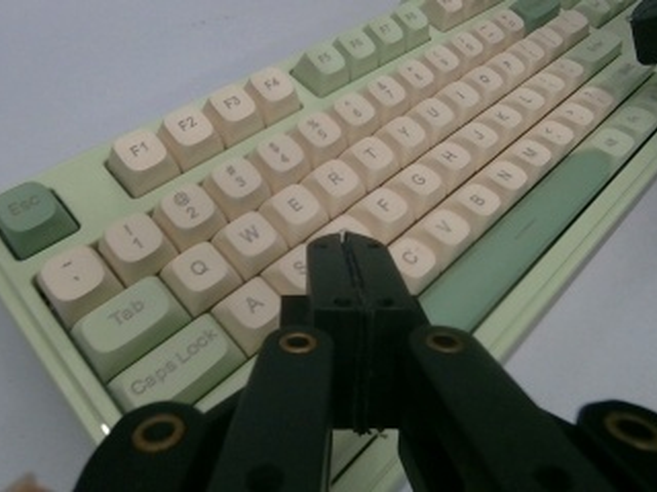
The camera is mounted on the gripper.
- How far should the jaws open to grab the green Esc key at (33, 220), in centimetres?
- 1.9 centimetres
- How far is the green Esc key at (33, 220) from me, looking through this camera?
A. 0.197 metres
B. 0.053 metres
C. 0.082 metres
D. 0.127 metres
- D
